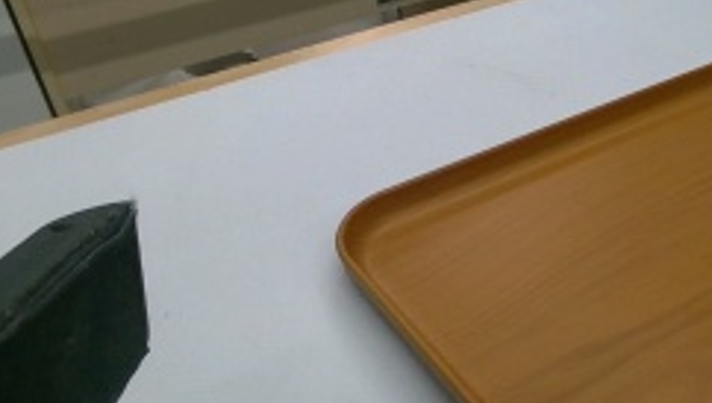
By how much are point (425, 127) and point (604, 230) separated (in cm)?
12.5

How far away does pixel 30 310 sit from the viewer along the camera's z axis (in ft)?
0.21

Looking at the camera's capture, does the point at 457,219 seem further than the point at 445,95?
No

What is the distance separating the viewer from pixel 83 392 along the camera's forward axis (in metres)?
0.07

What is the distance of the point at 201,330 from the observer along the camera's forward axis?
0.738 feet

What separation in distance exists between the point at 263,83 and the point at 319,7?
3.734 ft

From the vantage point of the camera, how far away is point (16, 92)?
1.27 m

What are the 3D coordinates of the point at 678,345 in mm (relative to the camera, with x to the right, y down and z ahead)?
(94, 42, 185)

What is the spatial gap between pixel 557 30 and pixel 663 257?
264 mm

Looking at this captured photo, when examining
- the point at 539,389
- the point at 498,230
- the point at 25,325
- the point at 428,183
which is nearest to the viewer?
the point at 25,325

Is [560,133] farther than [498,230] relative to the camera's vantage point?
Yes

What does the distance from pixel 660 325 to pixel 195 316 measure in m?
0.16

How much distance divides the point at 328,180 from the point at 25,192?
167mm

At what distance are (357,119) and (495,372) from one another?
0.20m

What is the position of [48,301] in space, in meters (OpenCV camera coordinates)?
(-0.032, 0.010, 0.067)

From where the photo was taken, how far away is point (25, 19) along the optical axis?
4.109ft

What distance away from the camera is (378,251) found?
0.809 feet

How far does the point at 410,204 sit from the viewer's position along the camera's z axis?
26.4 centimetres

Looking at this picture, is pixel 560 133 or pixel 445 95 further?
pixel 445 95

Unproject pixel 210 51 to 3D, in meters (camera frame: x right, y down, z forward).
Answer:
(-0.328, -0.340, 1.437)

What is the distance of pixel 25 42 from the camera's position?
126.7 cm

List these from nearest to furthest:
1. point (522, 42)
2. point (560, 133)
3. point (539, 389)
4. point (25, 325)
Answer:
point (25, 325) → point (539, 389) → point (560, 133) → point (522, 42)

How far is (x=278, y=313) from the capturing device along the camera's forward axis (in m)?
0.23
